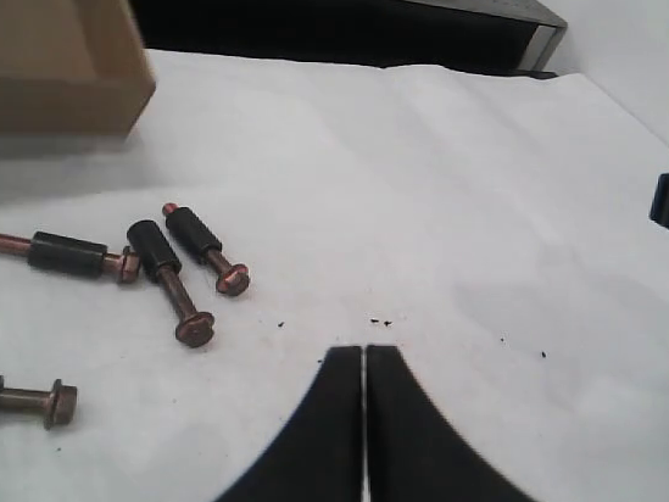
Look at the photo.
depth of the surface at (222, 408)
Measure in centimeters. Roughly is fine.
Close to 28 cm.

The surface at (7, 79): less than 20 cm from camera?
No

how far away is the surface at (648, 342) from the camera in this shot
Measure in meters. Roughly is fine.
Estimated at 0.44 m.

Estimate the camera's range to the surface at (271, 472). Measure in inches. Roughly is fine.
About 3 in from the camera.

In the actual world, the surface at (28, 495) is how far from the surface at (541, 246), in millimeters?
Approximately 392 mm.

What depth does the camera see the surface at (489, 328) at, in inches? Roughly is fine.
Somewhere near 15 in.

